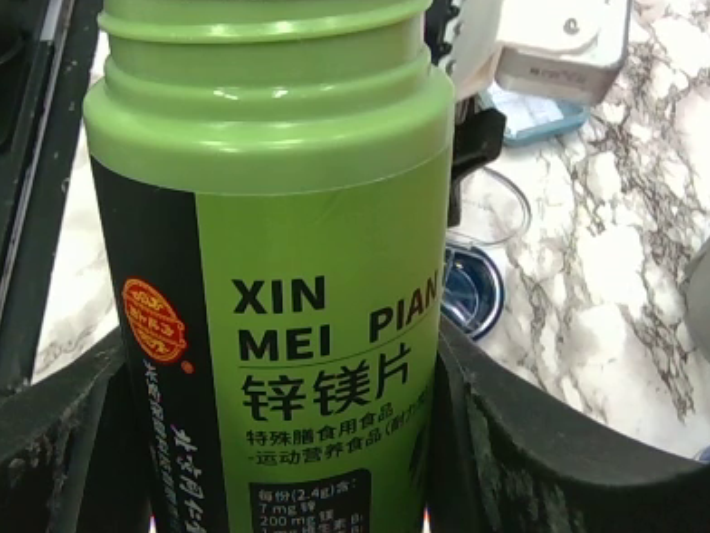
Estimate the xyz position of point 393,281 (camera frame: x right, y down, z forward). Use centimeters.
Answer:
(0.5, 0.2, 8.9)

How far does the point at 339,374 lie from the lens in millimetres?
91

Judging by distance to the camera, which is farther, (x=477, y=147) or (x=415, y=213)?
(x=477, y=147)

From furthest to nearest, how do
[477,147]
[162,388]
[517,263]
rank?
[517,263] → [477,147] → [162,388]

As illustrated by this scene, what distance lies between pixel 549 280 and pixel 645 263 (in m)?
0.063

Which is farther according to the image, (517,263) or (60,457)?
(517,263)

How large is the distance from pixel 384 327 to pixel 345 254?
1.4 cm

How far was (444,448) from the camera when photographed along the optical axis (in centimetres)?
11.3

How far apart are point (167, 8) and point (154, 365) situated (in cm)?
4.6

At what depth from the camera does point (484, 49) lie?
25.6 cm

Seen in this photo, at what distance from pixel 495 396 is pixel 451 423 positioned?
0.012 metres

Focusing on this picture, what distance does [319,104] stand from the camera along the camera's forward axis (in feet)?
0.246

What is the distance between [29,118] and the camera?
19.91 inches

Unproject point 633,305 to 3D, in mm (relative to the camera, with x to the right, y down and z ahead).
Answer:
(169, 23, 443)

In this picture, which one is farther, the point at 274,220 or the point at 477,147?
the point at 477,147

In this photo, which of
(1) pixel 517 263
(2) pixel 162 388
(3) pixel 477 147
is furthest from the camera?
(1) pixel 517 263

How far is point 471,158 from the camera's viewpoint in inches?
11.56

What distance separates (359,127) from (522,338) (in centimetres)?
37.4

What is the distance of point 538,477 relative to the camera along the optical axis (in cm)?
6.8

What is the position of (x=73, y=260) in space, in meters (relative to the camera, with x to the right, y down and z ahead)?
(-0.183, -0.004, 0.454)

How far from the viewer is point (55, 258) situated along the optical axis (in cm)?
45.5

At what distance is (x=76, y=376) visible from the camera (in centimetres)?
10.5
